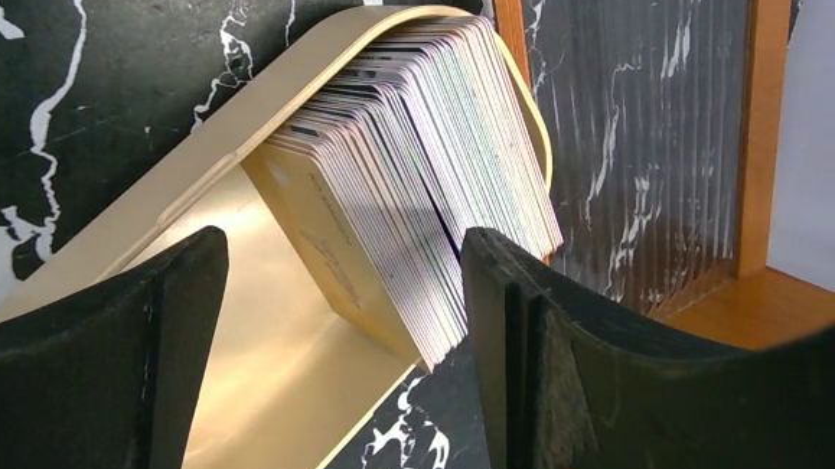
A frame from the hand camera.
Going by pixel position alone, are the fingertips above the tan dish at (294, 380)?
yes
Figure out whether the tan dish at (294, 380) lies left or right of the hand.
left
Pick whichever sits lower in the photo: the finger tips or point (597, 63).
the finger tips
